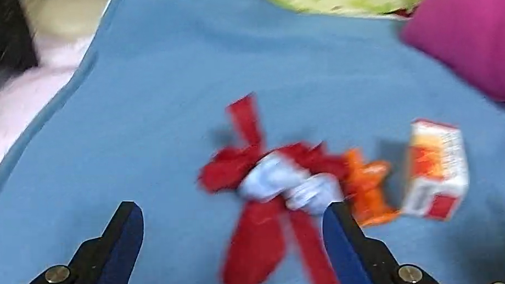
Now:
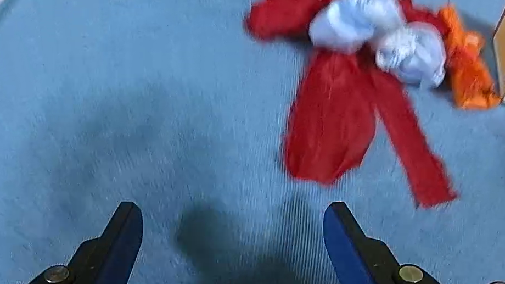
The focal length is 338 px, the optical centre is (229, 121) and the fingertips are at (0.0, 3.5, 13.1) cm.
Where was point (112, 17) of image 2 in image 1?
[100, 166]
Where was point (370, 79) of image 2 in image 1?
[285, 216]
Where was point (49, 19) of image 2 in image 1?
[55, 168]
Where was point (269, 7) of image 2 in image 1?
[213, 168]
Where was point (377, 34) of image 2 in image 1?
[284, 189]
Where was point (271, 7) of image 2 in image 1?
[215, 168]
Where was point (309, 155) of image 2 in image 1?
[240, 273]
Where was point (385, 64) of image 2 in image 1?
[293, 207]
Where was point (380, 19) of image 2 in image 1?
[284, 180]
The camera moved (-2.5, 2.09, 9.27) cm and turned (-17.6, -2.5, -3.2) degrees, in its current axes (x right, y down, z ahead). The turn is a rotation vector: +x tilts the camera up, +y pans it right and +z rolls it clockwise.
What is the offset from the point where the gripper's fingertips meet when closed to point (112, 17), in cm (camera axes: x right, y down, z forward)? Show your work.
Same point in image 1: (100, 166)
Lens distortion: too large to triangulate
Depth by eye ≈ 22.8 cm
Right of the camera ≈ -8.6 cm
Down from the camera ≈ -7.6 cm
Offset = (right, down, depth) - fingertips = (-8.6, -7.6, 22.8) - (0.0, 3.5, 13.1) = (-8.6, -11.1, 9.7) cm
If I closed now, would that point be between the fingertips? no
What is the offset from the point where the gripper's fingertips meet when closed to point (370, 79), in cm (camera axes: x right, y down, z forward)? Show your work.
Same point in image 1: (285, 216)
Lens distortion: too large to triangulate
Depth by eye ≈ 18.3 cm
Right of the camera ≈ 8.2 cm
Down from the camera ≈ -2.4 cm
Offset = (right, down, depth) - fingertips = (8.2, -2.4, 18.3) - (0.0, 3.5, 13.1) = (8.2, -5.9, 5.2) cm
If I closed now, would that point be between the fingertips? no
